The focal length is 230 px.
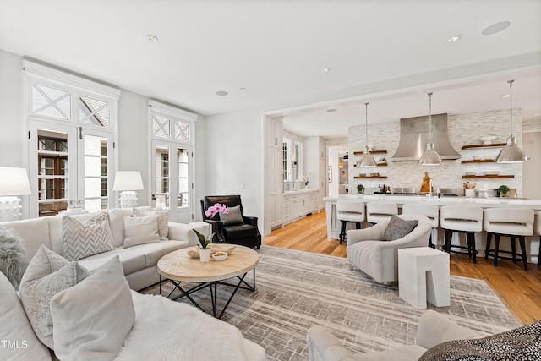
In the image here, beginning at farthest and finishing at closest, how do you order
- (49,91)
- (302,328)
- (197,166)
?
(197,166) → (49,91) → (302,328)

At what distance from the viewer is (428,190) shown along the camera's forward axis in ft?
18.4

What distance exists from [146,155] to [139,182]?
1.02m

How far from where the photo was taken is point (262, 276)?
307 cm

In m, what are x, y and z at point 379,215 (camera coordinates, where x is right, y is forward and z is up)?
(1.87, 4.01, -0.59)

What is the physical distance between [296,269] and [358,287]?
884 mm

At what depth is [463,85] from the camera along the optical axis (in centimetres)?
346

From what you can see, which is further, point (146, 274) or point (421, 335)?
point (146, 274)

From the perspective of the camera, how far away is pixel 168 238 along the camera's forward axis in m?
3.25

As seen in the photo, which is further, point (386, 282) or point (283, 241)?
point (283, 241)

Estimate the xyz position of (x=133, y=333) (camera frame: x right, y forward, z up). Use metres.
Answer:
(-0.68, 1.16, -0.75)

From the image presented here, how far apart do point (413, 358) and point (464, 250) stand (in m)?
3.86

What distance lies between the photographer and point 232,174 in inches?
221

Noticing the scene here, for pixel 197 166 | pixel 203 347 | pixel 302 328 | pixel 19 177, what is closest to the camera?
pixel 203 347

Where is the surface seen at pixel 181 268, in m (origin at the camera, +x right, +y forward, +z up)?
(-0.80, 2.11, -0.79)

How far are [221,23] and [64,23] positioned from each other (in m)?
1.62

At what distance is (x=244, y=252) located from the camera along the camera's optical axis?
2.59 meters

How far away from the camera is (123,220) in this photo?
10.0 ft

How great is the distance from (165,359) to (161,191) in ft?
14.5

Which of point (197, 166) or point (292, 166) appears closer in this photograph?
point (197, 166)

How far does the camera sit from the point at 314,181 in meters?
8.77

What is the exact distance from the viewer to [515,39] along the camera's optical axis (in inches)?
106

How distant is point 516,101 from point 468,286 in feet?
14.7
